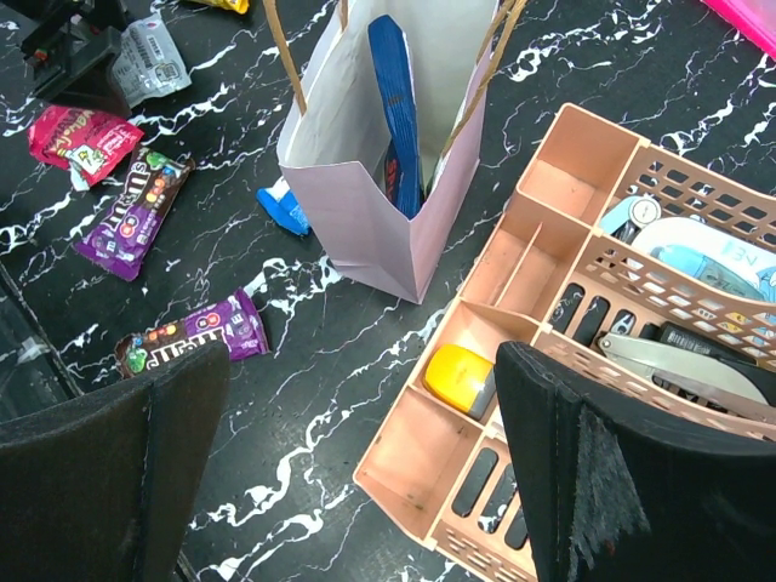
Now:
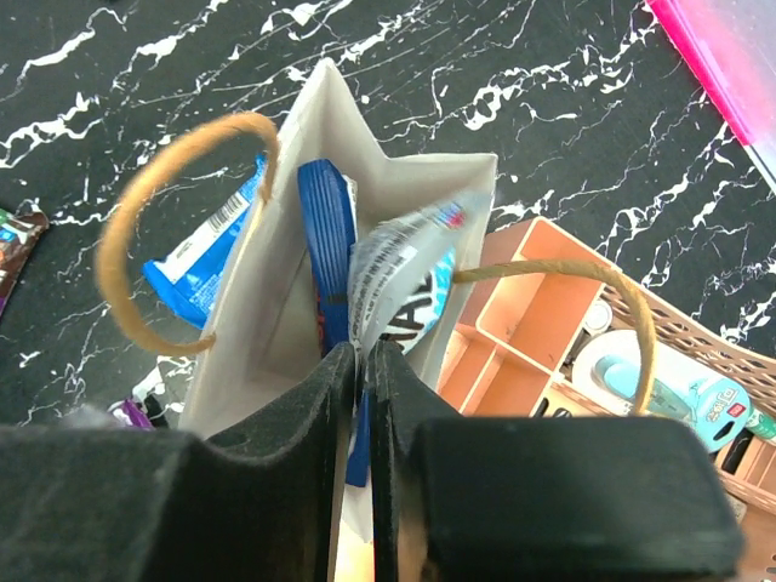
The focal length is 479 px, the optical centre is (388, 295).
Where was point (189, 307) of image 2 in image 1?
[289, 220]
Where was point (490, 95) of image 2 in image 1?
[531, 55]
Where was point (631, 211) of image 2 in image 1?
[675, 135]
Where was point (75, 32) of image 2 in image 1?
[224, 46]
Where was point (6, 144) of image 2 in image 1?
[174, 120]
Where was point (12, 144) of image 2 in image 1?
[177, 119]
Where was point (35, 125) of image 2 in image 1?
[193, 106]
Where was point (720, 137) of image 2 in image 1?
[762, 66]
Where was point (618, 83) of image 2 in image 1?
[649, 34]
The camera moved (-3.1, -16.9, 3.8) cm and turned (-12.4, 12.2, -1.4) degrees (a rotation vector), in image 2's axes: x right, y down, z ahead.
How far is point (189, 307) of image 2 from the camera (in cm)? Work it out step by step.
Same point in image 1: (289, 220)
Lens distortion: small
Without the rotation = (289, 220) rotated by (12.4, -12.2, 1.4) degrees = (169, 94)
Shift in y = 94 − 307 = -213 px
Pixels from centre = 94 − 295 = -201 px
Depth = (focal length × move down − pixels from centre × move ahead) ÷ shift = (479 × (-16.9) − (-201) × 3.8) ÷ (-213) = (-8095.1 − (-763.8)) ÷ (-213) = -7331.3 ÷ (-213) = 34.4 cm
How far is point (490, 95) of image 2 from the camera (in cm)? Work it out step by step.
Same point in image 1: (531, 55)
Lens distortion: small
Without the rotation = (531, 55) rotated by (12.4, -12.2, 1.4) degrees = (445, -75)
Shift in y = -75 − 95 = -170 px
Pixels from centre = -75 − 295 = -370 px
Depth = (focal length × move down − pixels from centre × move ahead) ÷ shift = (479 × (-16.9) − (-370) × 3.8) ÷ (-170) = (-8095.1 − (-1406)) ÷ (-170) = -6689.1 ÷ (-170) = 39.3 cm
